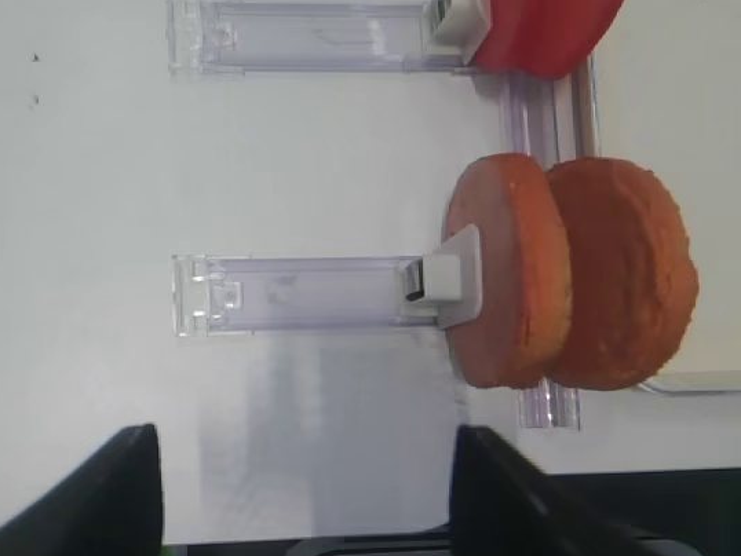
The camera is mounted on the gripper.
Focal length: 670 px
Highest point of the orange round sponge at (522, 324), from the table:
10.1 centimetres
